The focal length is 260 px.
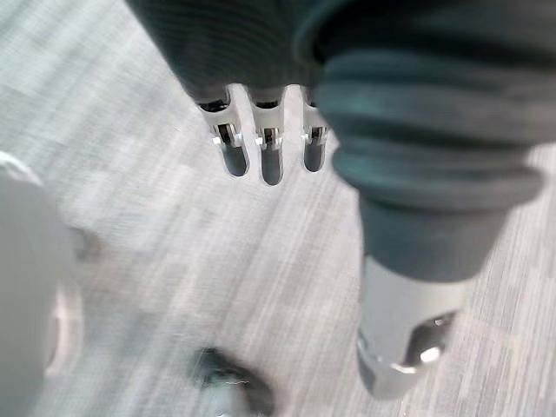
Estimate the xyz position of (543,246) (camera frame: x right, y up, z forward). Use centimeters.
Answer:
(97.3, -11.4, 98.4)

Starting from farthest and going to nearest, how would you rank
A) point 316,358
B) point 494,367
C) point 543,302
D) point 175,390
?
point 543,302
point 494,367
point 316,358
point 175,390

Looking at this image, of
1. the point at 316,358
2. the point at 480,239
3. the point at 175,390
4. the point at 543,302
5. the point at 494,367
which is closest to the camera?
the point at 480,239

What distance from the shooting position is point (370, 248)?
6.9 cm

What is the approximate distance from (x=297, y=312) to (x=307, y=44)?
571mm

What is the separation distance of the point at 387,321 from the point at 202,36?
0.084 meters

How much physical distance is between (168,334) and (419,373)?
0.518 metres

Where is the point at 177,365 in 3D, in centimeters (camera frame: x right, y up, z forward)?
(-20.0, -27.6, 48.5)

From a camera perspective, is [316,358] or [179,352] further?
[316,358]

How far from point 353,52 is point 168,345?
1.838ft

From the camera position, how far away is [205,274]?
0.517m

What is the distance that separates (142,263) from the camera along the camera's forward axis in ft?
1.597

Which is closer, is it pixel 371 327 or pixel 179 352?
pixel 371 327

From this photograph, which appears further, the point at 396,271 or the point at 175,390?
the point at 175,390

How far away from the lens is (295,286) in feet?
1.888

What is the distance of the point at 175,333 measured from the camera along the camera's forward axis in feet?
1.605

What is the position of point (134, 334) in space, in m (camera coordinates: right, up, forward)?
(-0.273, -0.214, 0.471)

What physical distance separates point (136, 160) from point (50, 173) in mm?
137

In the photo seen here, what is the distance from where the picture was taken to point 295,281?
576 millimetres

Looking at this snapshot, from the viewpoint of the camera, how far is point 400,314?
68mm

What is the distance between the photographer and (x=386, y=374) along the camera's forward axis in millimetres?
73

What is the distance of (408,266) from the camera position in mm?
63

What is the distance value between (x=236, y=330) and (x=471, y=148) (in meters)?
0.548
